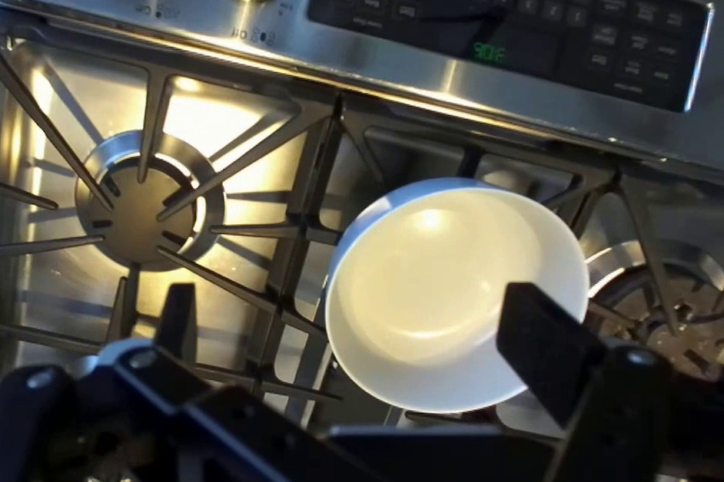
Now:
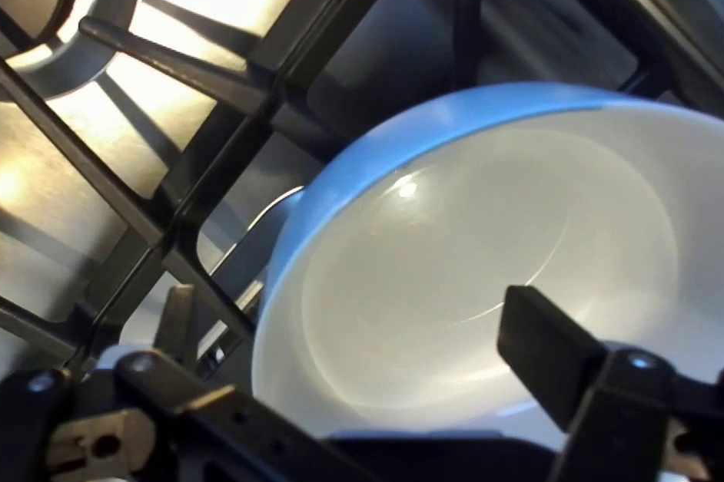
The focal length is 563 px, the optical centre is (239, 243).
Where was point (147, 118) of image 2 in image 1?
[247, 250]
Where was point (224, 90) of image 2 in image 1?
[279, 233]
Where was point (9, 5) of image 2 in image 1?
[173, 229]
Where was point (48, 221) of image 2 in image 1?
[215, 322]
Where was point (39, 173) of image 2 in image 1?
[203, 298]
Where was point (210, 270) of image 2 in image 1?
[311, 317]
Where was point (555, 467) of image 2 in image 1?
on the gripper
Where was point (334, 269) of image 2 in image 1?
[364, 294]
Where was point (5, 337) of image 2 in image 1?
hidden
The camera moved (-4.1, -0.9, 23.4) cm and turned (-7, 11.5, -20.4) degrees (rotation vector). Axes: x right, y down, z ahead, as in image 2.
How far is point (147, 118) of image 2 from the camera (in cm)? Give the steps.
Match in image 1: (247, 250)
Lens distortion: small
Corrected for the turn = (247, 250) rotated by (7, -11.5, 20.4) degrees = (144, 164)
Parallax in y = 164 − 118 = 46 px
Pixels from centre = 164 − 243 = -79 px
Depth = (focal length × move down − pixels from centre × move ahead) ÷ parallax = (563 × (-0.9) − (-79) × 23.4) ÷ 46 = (-506.7 − (-1848.6)) ÷ 46 = 1341.9 ÷ 46 = 29.2 cm
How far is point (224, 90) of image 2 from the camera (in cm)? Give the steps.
Match in image 1: (279, 233)
Lens distortion: small
Corrected for the turn = (279, 233) rotated by (7, -11.5, 20.4) degrees = (181, 159)
Parallax in y = 159 − 90 = 69 px
Pixels from centre = 159 − 243 = -84 px
Depth = (focal length × move down − pixels from centre × move ahead) ÷ parallax = (563 × (-0.9) − (-84) × 23.4) ÷ 69 = (-506.7 − (-1965.6)) ÷ 69 = 1458.9 ÷ 69 = 21.1 cm
